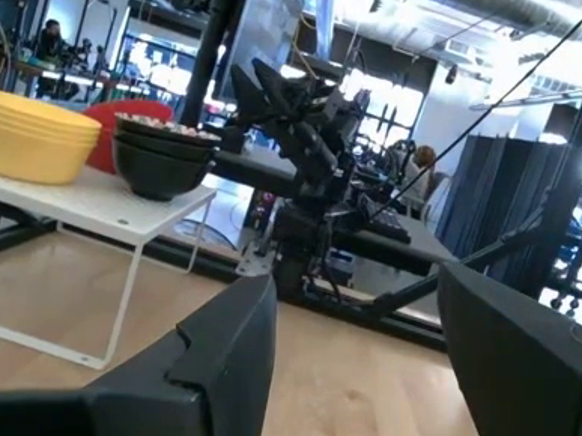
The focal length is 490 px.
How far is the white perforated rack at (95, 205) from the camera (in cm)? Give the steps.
Real span ≈ 15.0 cm
Edges: (29, 346), (57, 186)
Apparent span = sqrt((57 - 29)^2 + (346 - 186)^2) = 162 px
Distance = focal length * real span / apparent span = 490 * 15.0 / 162 = 45.4 cm
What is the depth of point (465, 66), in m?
5.166
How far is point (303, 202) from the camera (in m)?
0.765
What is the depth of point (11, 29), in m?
4.347
